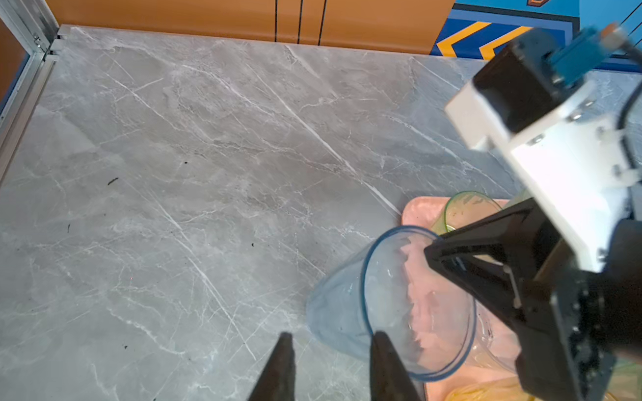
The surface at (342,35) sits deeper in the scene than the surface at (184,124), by 4.1 in.
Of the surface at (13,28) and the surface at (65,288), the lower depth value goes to the surface at (65,288).
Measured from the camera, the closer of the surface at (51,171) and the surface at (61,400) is the surface at (61,400).
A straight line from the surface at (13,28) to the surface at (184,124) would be 10.8 in long.
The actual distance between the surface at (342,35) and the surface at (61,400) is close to 21.0 in.
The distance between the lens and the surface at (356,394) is 13.1 in.
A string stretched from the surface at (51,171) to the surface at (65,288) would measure 5.1 in.
